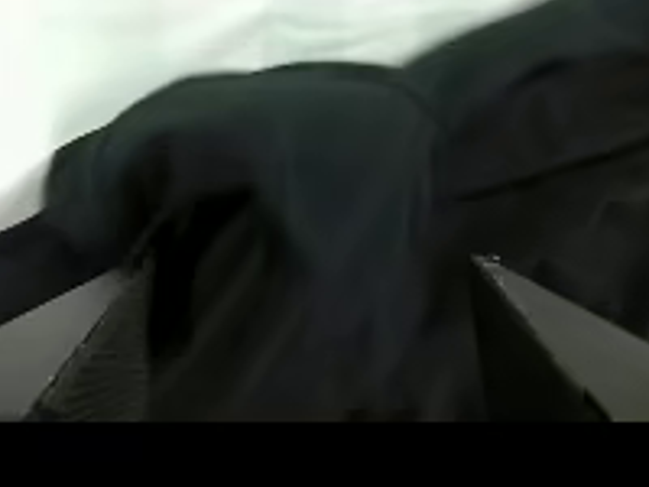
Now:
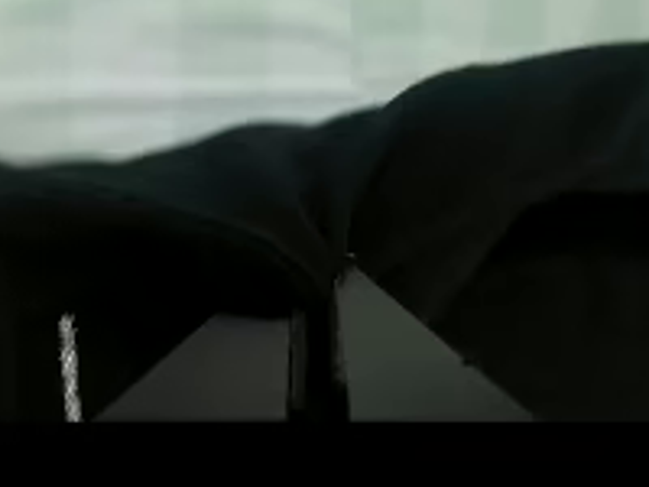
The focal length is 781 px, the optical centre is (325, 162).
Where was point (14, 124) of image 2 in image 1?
out of view
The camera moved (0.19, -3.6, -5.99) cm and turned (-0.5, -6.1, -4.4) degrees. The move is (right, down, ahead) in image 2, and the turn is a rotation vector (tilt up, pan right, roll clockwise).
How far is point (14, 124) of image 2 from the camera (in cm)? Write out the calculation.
Match in image 1: out of view, so can't triangulate
Estimated depth ≈ 26.6 cm
